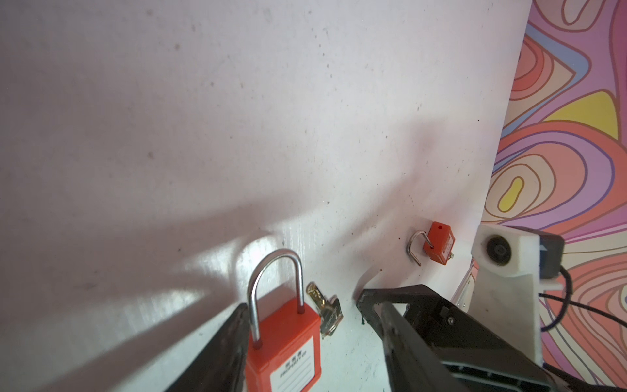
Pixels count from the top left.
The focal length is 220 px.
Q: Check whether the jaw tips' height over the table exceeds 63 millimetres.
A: no
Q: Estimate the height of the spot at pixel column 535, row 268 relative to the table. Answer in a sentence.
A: The spot at pixel column 535, row 268 is 96 millimetres above the table.
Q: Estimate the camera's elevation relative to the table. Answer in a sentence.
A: The camera is 85 millimetres above the table.
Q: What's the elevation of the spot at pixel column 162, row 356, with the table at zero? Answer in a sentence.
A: Relative to the table, the height of the spot at pixel column 162, row 356 is 0 millimetres.
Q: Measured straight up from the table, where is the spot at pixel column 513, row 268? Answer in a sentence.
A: Measured up from the table, the spot at pixel column 513, row 268 is at 86 millimetres.
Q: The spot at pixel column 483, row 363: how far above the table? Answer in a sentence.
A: The spot at pixel column 483, row 363 is 86 millimetres above the table.
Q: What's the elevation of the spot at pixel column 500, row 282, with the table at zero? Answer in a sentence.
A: Relative to the table, the height of the spot at pixel column 500, row 282 is 82 millimetres.
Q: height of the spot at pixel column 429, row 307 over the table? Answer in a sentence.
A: Measured up from the table, the spot at pixel column 429, row 307 is at 42 millimetres.
